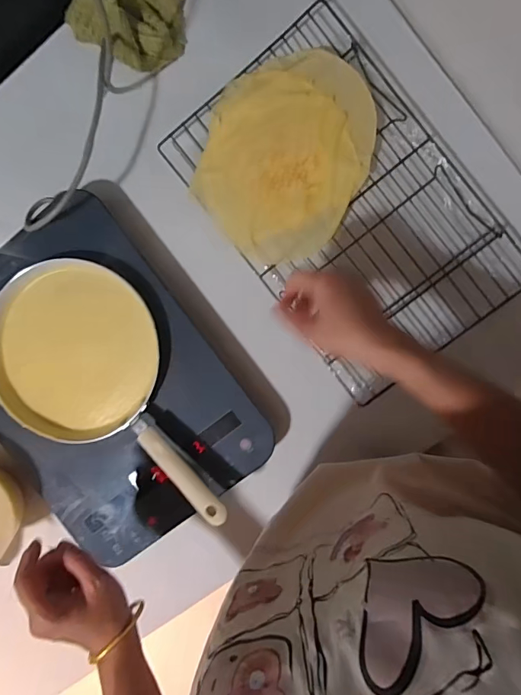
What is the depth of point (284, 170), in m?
0.484
